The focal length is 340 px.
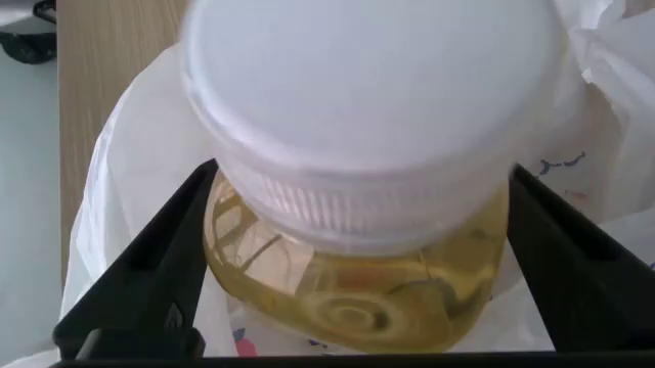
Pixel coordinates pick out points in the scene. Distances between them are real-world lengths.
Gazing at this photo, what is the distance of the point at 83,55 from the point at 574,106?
1.240 feet

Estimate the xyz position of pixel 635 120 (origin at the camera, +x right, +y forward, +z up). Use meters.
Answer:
(0.145, 0.156, 0.029)

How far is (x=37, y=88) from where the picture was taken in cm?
127.5

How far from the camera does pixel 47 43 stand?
1.234 meters

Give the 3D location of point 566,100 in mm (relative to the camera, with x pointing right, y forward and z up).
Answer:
(148, 204, 50)

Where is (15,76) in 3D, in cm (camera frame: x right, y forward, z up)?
(-121.9, 130.5, 41.8)

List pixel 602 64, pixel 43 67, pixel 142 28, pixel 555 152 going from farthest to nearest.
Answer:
pixel 43 67
pixel 142 28
pixel 555 152
pixel 602 64

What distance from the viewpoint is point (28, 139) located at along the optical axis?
1.167 meters

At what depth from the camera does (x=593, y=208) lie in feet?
0.577

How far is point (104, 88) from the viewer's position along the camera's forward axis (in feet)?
0.885

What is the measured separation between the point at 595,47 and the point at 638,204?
0.079 metres

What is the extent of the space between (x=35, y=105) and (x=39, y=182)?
35.1 centimetres

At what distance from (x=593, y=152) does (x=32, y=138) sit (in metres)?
1.546

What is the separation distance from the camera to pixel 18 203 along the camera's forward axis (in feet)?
3.469

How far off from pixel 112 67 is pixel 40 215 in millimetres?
1061

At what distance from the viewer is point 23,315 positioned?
0.908 m

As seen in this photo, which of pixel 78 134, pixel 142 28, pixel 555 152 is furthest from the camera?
pixel 142 28

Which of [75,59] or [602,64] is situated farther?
[75,59]

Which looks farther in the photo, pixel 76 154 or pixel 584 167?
pixel 76 154

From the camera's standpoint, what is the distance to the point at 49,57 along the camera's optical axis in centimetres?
127.8

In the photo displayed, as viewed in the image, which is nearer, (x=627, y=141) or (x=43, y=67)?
(x=627, y=141)

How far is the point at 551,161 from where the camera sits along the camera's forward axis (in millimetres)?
202

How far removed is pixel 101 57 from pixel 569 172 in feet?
1.190
